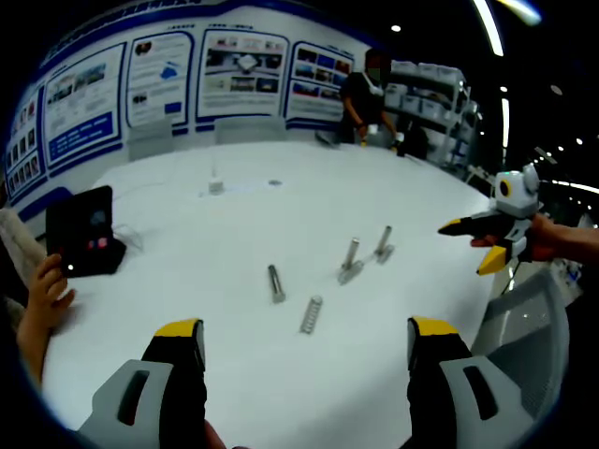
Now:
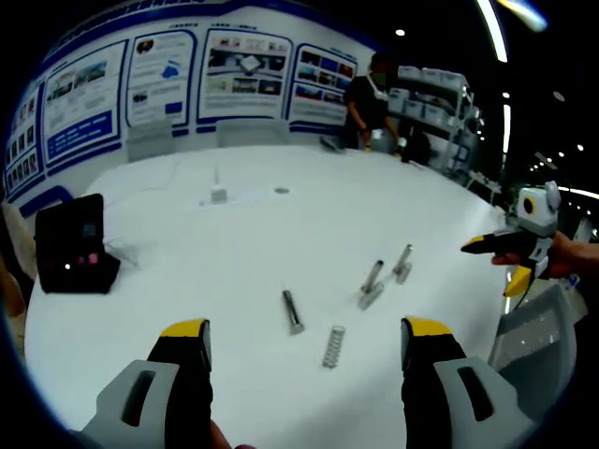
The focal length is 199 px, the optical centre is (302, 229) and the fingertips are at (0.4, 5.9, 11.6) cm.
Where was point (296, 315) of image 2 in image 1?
[279, 285]
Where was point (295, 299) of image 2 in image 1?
[280, 272]
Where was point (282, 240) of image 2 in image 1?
[272, 225]
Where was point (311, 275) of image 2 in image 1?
[295, 253]
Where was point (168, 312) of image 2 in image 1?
[169, 294]
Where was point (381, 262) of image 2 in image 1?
[356, 241]
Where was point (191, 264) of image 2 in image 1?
[190, 247]
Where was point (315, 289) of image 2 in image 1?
[299, 265]
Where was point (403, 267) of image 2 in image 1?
[385, 249]
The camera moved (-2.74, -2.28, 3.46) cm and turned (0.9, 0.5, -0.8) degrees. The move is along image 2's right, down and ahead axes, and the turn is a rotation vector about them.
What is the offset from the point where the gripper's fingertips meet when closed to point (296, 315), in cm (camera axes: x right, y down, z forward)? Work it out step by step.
In image 1: (279, 285)
Lens distortion: too large to triangulate
Depth by eye ≈ 21.6 cm
Right of the camera ≈ -0.8 cm
Down from the camera ≈ 10.1 cm
From the fingertips = (right, down, depth) − fingertips = (-0.8, 10.1, 21.6) − (0.4, 5.9, 11.6) = (-1.2, 4.2, 10.0) cm
Between the fingers? no
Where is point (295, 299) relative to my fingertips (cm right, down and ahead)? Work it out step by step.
In image 1: (280, 272)
Lens distortion: small
With the camera's turn undone = (280, 272) rotated by (-0.9, -0.5, 0.8) degrees = (278, 275)
Shift in y = 275 − 299 = -24 px
Pixels from centre = 275 − 229 = 46 px
Depth = (focal length × move down − pixels from centre × move ahead) ÷ shift = (199 × (-2.28) − 46 × 3.46) ÷ (-24) = (-453.72 − 159.16) ÷ (-24) = -612.88 ÷ (-24) = 25.5 cm
Right of the camera ≈ -0.9 cm
Down from the camera ≈ 9.4 cm
From the fingertips = (right, down, depth) − fingertips = (-0.9, 9.4, 25.5) − (0.4, 5.9, 11.6) = (-1.3, 3.5, 13.9) cm
Between the fingers? no
